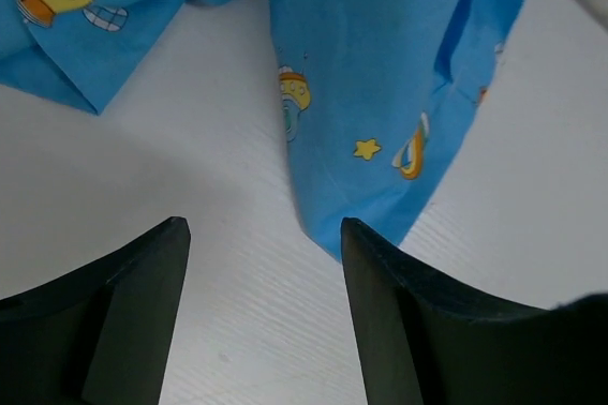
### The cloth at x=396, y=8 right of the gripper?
Yes.

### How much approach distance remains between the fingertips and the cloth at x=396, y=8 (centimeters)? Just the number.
6.2

